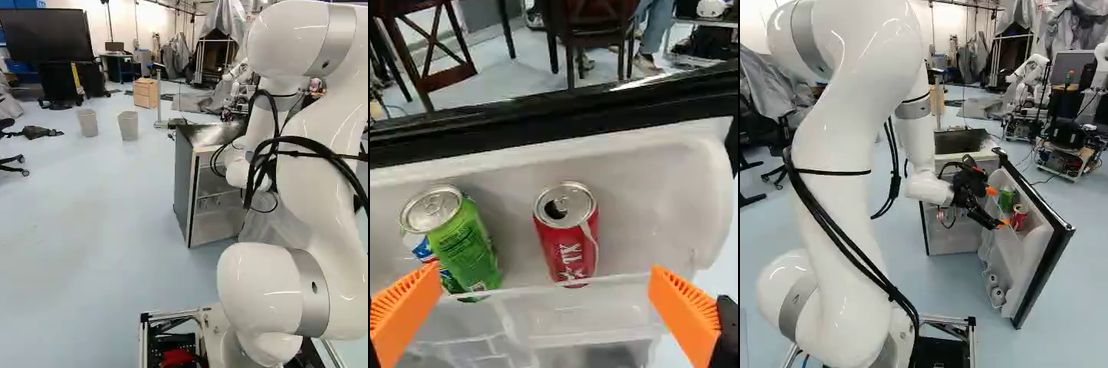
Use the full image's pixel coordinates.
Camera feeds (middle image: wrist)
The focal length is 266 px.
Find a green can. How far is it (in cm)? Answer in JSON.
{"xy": [464, 250], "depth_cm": 22.1}
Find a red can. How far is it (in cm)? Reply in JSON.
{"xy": [572, 250], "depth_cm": 22.4}
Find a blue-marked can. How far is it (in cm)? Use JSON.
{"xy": [420, 248], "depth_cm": 20.7}
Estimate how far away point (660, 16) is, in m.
1.732
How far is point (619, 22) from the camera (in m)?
1.516
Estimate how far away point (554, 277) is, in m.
0.271
